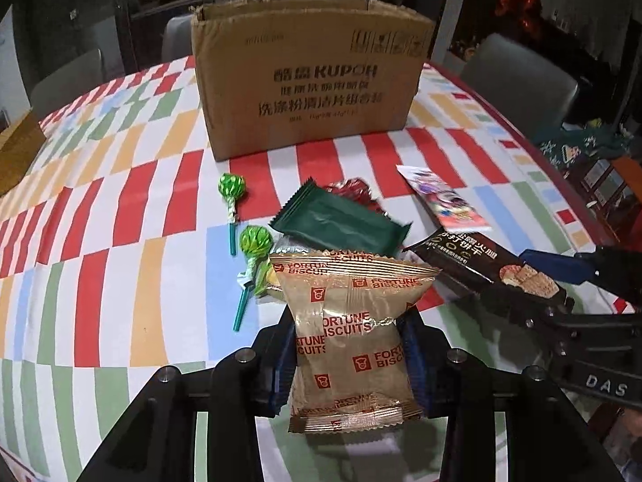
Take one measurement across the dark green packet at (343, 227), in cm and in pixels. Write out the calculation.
Actual size ~ 8.8 cm
Edge pixels: (287, 201), (397, 252)
Apparent size = sqrt((397 - 287)**2 + (252 - 201)**2) = 121 px
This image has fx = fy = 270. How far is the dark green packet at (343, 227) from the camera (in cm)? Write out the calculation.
Distance from the camera = focal length * actual size / apparent size = 270 * 8.8 / 121 = 19.6 cm
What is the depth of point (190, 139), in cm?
28.1
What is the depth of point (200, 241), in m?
0.205
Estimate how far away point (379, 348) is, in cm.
9.8
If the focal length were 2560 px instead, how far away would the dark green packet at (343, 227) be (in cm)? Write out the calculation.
Distance from the camera = focal length * actual size / apparent size = 2560 * 8.8 / 121 = 186.2 cm
